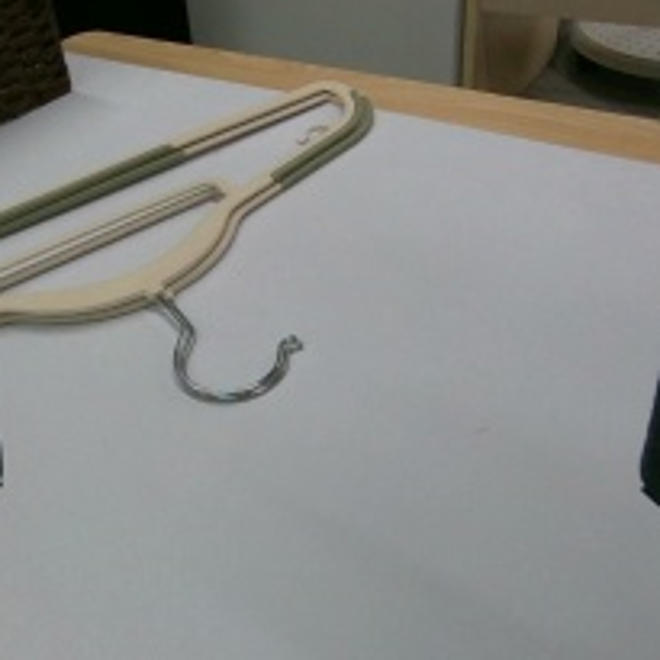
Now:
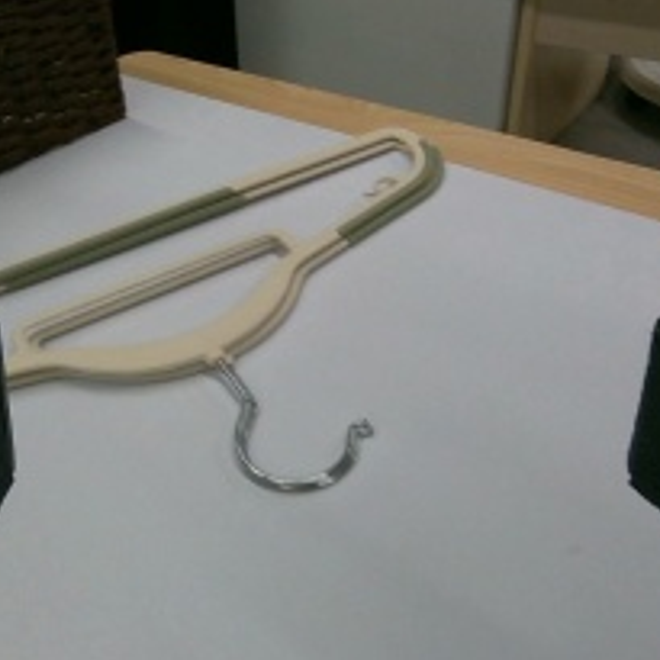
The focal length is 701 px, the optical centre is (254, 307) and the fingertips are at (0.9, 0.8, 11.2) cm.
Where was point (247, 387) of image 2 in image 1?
[186, 317]
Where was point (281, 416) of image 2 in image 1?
[218, 339]
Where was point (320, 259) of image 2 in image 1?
[255, 201]
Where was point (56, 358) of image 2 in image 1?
[5, 304]
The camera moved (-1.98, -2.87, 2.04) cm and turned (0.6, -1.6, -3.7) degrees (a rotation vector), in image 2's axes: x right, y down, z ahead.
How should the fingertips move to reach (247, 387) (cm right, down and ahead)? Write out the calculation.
Match in image 1: (186, 317)
Lens distortion: small
Without the rotation = (186, 317) rotated by (-0.6, 1.6, 3.7) degrees = (205, 321)
Shift in y = 321 − 387 = -66 px
Pixels from centre = 321 − 307 = 14 px
Depth = (focal length × move down − pixels from centre × move ahead) / shift = (701 × (-2.87) − 14 × 2.04) / (-66) = (-2011.87 − 28.56) / (-66) = -2040.43 / (-66) = 30.9 cm
Right of the camera = (x − centre x) × depth / focal length = (247 − 254) × 30.9 / 701 = -0.3 cm
Down from the camera = (y − centre y) × depth / focal length = (387 − 307) × 30.9 / 701 = 3.5 cm
Offset = (right, down, depth) − fingertips = (-0.3, 3.5, 30.9) − (0.9, 0.8, 11.2) = (-1.2, 2.7, 19.7) cm
Between the fingers? no
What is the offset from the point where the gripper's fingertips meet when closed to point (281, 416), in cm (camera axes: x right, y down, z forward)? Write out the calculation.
Match in image 1: (218, 339)
Lens distortion: small
Without the rotation = (218, 339) rotated by (-0.6, 1.6, 3.7) degrees = (235, 345)
Shift in y = 345 − 416 = -71 px
Pixels from centre = 345 − 307 = 38 px
Depth = (focal length × move down − pixels from centre × move ahead) / shift = (701 × (-2.87) − 38 × 2.04) / (-71) = (-2011.87 − 77.52) / (-71) = -2089.39 / (-71) = 29.4 cm
Right of the camera = (x − centre x) × depth / focal length = (281 − 254) × 29.4 / 701 = 1.1 cm
Down from the camera = (y − centre y) × depth / focal length = (416 − 307) × 29.4 / 701 = 4.6 cm
Offset = (right, down, depth) − fingertips = (1.1, 4.6, 29.4) − (0.9, 0.8, 11.2) = (0.2, 3.8, 18.2) cm
Between the fingers? no
